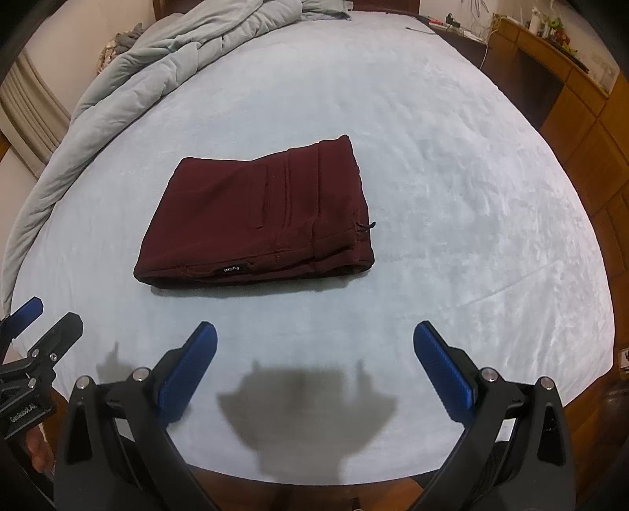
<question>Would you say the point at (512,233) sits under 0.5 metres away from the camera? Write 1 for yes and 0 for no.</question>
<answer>1</answer>
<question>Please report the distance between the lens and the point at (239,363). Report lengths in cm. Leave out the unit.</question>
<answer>24.6</answer>
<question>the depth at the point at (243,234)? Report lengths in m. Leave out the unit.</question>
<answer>0.250</answer>
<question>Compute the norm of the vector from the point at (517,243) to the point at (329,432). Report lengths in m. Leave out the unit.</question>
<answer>0.358</answer>
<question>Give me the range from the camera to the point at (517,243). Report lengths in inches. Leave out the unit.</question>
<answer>10.5</answer>
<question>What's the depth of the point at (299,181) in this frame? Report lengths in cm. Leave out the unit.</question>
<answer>27.0</answer>
